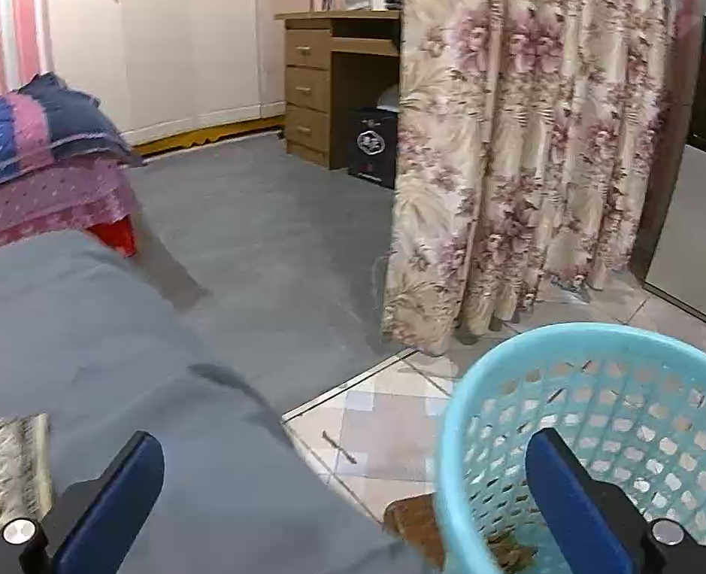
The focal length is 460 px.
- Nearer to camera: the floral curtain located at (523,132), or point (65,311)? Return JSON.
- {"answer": "point (65,311)"}
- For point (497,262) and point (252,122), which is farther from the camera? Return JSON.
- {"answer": "point (252,122)"}
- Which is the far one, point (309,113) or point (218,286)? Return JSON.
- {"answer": "point (309,113)"}
